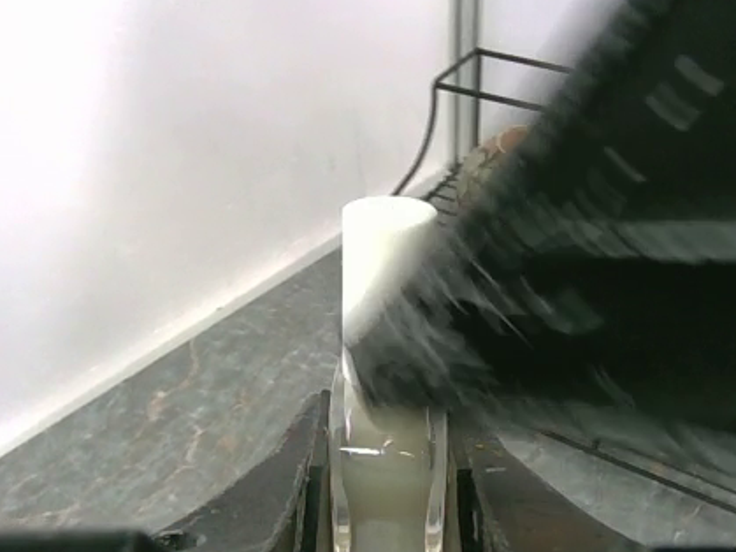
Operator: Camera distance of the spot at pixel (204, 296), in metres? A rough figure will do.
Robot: 0.76 metres
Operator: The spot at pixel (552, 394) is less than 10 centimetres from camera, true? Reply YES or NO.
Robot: YES
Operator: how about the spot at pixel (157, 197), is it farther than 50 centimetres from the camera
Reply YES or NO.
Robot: YES
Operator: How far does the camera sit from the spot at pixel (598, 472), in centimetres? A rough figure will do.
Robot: 56 centimetres
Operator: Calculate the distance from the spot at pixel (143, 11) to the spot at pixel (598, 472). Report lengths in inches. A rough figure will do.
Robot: 21 inches
